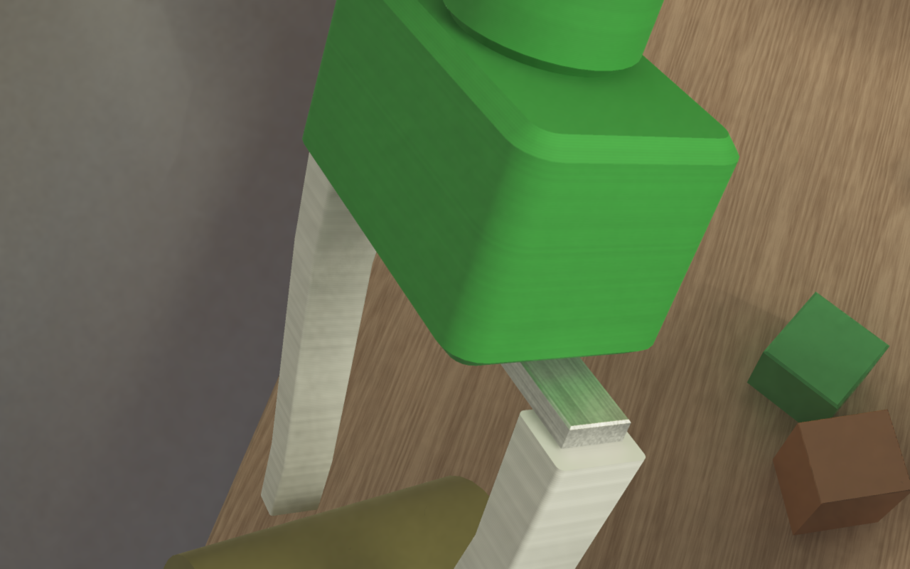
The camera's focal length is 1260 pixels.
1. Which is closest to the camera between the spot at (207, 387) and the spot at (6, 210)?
the spot at (6, 210)
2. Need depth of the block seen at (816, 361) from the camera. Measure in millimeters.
626 millimeters
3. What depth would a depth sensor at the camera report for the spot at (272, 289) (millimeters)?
1153 millimeters
